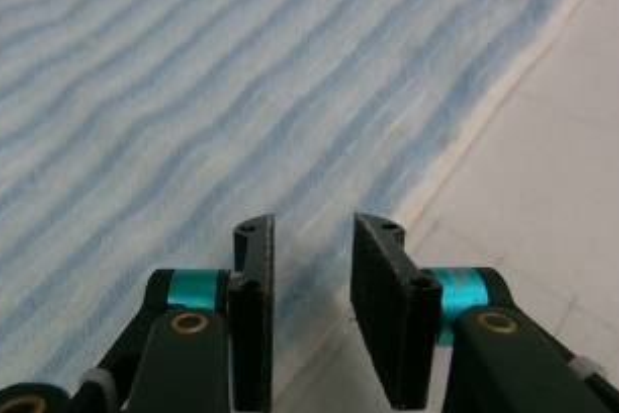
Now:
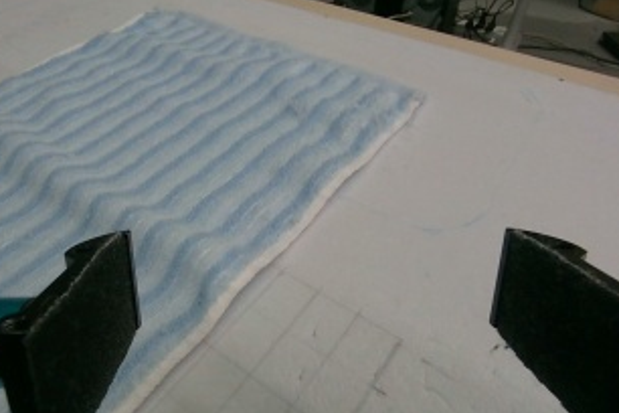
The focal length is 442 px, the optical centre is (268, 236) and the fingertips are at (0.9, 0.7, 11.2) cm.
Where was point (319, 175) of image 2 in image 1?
[484, 64]
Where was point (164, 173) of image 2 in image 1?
[234, 57]
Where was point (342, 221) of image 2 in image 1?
[528, 139]
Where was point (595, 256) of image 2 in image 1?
out of view
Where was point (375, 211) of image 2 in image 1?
[580, 122]
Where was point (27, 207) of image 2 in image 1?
[30, 123]
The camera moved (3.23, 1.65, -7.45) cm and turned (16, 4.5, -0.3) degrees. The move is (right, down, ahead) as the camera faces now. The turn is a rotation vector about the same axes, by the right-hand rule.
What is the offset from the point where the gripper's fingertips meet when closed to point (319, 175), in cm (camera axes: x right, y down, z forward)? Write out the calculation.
In image 1: (484, 64)
Lens distortion: small
Without the rotation = (484, 64) rotated by (-16, -4.5, 0.3) degrees = (431, 200)
Parallax in x = 431 - 319 = 112 px
Pixels from centre = 431 - 268 = 163 px
Depth = (focal length * move right - pixels from centre * move ahead) / parallax = (442 * 3.23 - 163 * (-7.45)) / 112 = (1427.66 - (-1214.35)) / 112 = 2642.01 / 112 = 23.6 cm
Right of the camera = (x - centre x) * depth / focal length = (319 - 268) * 23.6 / 442 = 2.7 cm
Down from the camera = (y - centre y) * depth / focal length = (175 - 236) * 23.6 / 442 = -3.3 cm
Offset = (right, down, depth) - fingertips = (2.7, -3.3, 23.6) - (0.9, 0.7, 11.2) = (1.8, -4.0, 12.4) cm
Between the fingers? no
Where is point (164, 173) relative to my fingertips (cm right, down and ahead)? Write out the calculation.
In image 1: (234, 57)
Lens distortion: small
Without the rotation = (234, 57) rotated by (-16, -4.5, 0.3) degrees = (203, 188)
Parallax in x = 203 - 164 = 39 px
Pixels from centre = 203 - 268 = -65 px
Depth = (focal length * move right - pixels from centre * move ahead) / parallax = (442 * 3.23 - (-65) * (-7.45)) / 39 = (1427.66 - 484.25) / 39 = 943.41 / 39 = 24.2 cm
Right of the camera = (x - centre x) * depth / focal length = (164 - 268) * 24.2 / 442 = -5.7 cm
Down from the camera = (y - centre y) * depth / focal length = (173 - 236) * 24.2 / 442 = -3.4 cm
Offset = (right, down, depth) - fingertips = (-5.7, -3.4, 24.2) - (0.9, 0.7, 11.2) = (-6.6, -4.1, 13.0) cm
Between the fingers? no
